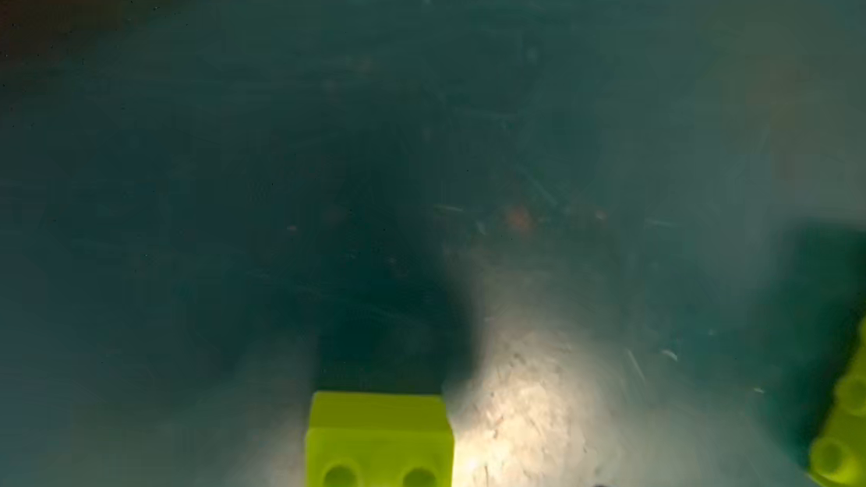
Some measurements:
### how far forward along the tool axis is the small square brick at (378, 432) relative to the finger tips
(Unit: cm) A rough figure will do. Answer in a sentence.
That'd be 1 cm.

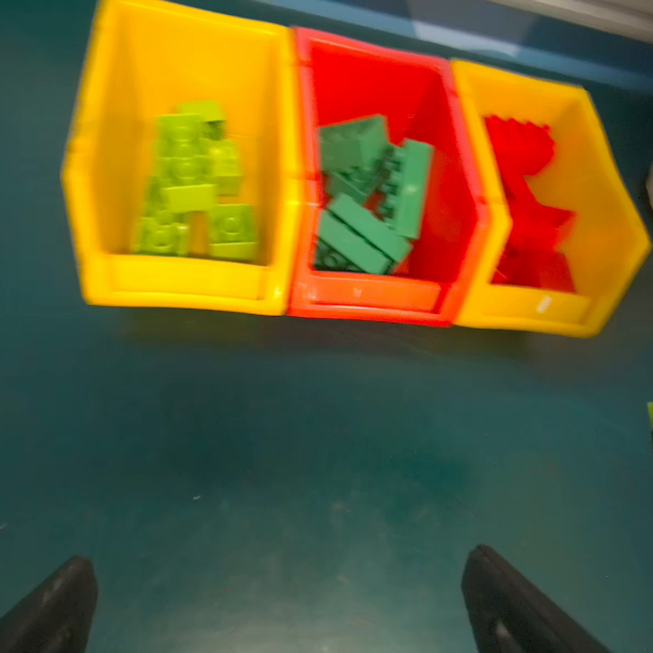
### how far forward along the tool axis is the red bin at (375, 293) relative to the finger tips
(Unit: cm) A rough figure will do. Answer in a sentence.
That'd be 16 cm.

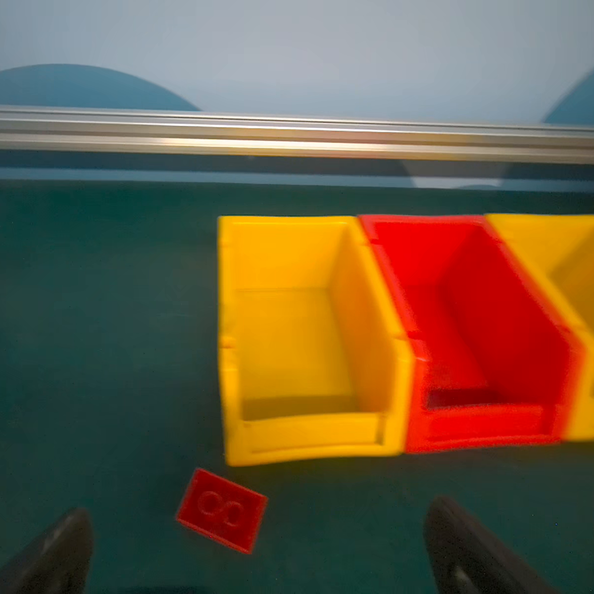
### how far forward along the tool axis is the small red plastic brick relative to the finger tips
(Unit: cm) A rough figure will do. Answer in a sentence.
That'd be 8 cm.

